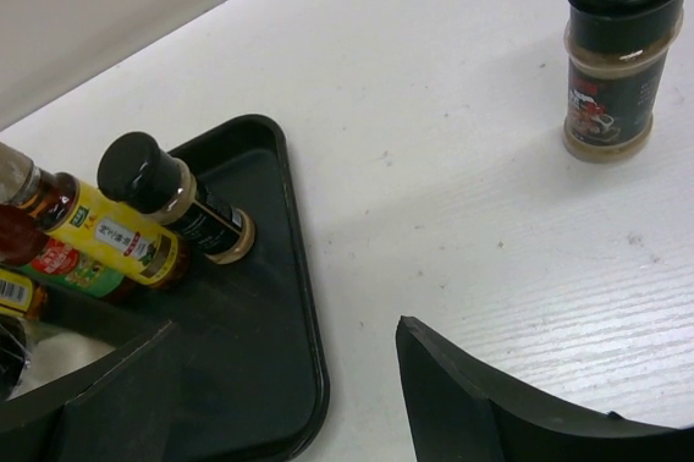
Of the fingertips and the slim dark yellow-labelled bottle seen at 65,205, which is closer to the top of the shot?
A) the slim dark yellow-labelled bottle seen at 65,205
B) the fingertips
A
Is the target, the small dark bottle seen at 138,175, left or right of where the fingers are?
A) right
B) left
B
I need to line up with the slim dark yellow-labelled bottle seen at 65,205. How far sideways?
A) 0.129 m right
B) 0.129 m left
B
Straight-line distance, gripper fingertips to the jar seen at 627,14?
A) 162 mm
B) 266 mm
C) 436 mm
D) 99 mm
A
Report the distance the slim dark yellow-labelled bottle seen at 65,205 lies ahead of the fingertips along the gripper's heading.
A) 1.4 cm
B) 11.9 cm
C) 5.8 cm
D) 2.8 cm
B
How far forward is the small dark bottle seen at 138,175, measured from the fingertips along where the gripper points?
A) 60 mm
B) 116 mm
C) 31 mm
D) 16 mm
B
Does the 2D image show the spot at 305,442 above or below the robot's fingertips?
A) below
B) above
A
